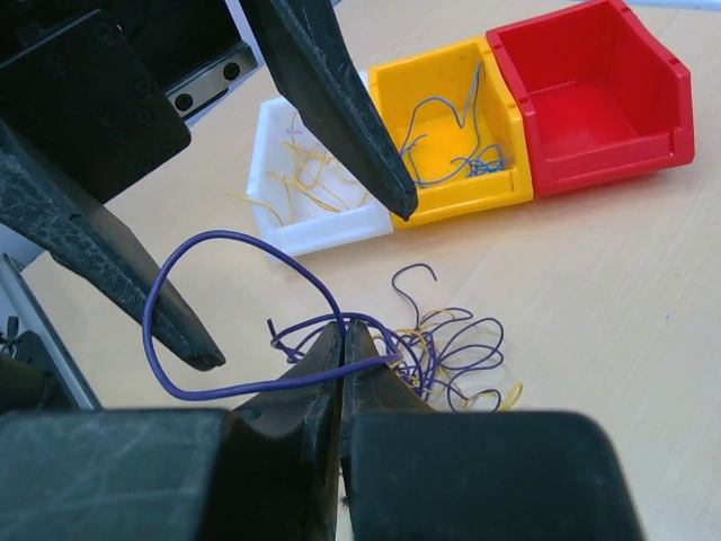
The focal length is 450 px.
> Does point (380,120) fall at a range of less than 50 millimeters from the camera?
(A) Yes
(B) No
B
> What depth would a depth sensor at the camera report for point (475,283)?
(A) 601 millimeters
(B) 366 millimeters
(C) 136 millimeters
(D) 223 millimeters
B
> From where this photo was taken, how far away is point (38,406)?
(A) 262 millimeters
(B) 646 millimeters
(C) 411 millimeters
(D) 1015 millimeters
C
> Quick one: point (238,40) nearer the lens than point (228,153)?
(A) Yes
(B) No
A
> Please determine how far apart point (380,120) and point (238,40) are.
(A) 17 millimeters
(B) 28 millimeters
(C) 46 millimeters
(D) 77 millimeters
D
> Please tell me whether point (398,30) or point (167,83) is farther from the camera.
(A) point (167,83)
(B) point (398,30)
B
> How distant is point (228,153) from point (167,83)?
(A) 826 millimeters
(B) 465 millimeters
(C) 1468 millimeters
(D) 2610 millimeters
B
